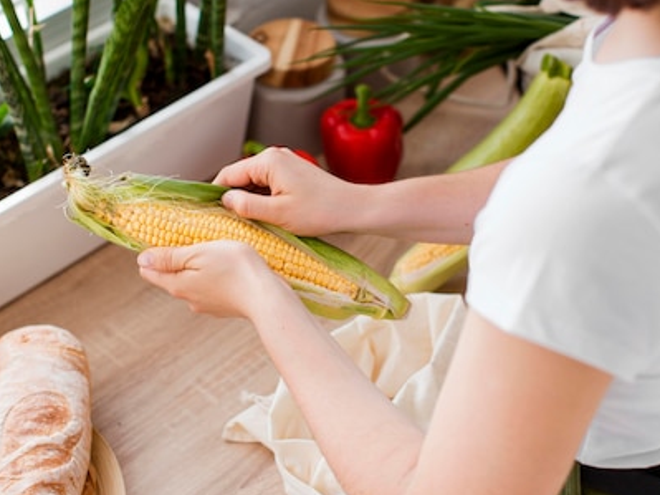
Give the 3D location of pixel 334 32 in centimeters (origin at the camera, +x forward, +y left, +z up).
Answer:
(149, -1, 29)

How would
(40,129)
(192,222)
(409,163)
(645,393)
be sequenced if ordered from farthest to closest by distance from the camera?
(409,163) → (40,129) → (192,222) → (645,393)

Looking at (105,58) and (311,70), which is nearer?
(105,58)

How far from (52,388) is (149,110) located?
42 cm

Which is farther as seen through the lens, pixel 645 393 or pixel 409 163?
pixel 409 163

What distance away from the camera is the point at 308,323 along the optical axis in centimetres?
79

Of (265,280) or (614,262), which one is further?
(265,280)

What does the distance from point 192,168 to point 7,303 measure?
10.6 inches

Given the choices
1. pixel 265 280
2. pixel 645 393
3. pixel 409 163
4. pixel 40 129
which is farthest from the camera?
pixel 409 163

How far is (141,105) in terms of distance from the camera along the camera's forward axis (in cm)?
132

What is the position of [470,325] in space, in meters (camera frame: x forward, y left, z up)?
(0.60, -0.08, -0.04)

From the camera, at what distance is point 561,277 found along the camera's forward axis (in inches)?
21.7

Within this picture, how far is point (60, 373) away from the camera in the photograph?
3.39ft

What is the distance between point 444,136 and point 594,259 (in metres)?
0.97

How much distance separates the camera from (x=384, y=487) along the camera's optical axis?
70 centimetres

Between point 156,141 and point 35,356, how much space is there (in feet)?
1.02

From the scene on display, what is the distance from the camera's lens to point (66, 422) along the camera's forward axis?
1.00 m

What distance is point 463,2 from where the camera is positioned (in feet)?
5.09

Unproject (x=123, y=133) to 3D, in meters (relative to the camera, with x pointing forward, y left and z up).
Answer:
(1.21, 0.22, 0.12)

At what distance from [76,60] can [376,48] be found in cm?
39

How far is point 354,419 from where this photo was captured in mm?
739

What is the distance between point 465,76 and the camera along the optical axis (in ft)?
4.62

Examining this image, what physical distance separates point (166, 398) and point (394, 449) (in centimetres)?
49
